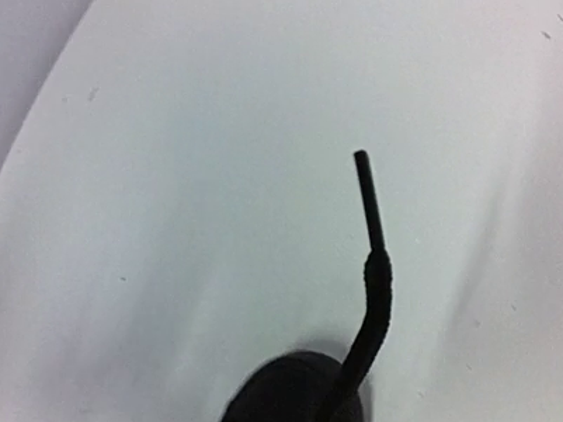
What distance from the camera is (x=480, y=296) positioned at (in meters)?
0.25

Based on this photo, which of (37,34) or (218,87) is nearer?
(218,87)

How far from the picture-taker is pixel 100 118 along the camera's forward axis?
0.51 meters

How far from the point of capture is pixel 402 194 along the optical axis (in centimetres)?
30.0

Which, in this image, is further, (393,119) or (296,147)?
(296,147)

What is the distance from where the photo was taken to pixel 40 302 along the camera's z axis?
1.439 ft

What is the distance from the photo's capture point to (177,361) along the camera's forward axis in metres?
0.33

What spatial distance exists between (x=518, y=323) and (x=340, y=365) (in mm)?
103

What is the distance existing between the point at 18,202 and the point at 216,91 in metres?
0.30

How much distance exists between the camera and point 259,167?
1.199ft

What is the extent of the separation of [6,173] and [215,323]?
0.43 m

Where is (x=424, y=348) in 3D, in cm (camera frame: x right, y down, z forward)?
(8.0, 7.7, 25.6)

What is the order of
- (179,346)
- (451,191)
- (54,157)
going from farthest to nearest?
(54,157)
(179,346)
(451,191)

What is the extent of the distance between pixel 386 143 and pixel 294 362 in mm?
159

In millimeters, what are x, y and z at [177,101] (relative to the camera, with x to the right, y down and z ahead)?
(-99, -105, 447)

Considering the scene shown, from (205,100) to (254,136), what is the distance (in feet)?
0.26

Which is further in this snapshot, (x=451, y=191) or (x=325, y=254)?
(x=325, y=254)

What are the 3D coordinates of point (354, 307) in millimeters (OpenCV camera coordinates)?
(44, 58, 286)

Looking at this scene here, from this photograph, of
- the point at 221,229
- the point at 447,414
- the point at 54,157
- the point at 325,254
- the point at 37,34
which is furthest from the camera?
the point at 37,34

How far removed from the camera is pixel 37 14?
2.065 ft

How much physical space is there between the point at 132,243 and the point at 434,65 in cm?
28.0

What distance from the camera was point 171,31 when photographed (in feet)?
1.66

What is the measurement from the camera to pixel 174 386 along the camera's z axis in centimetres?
32.5
